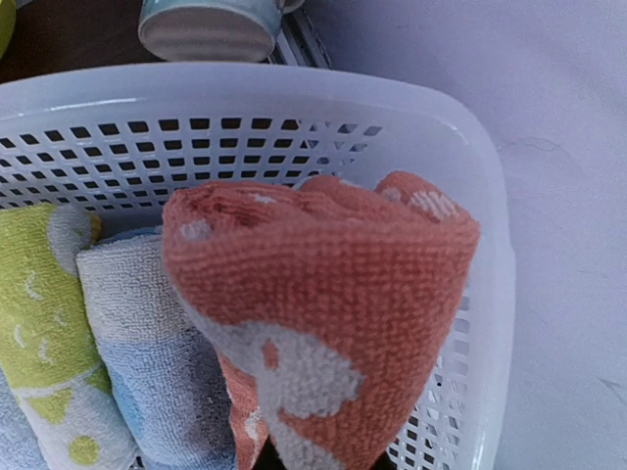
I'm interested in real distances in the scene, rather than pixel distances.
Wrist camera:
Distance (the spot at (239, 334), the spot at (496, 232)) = 10.6cm
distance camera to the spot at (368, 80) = 10.2cm
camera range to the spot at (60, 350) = 10.1cm
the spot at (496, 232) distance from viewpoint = 12.1cm
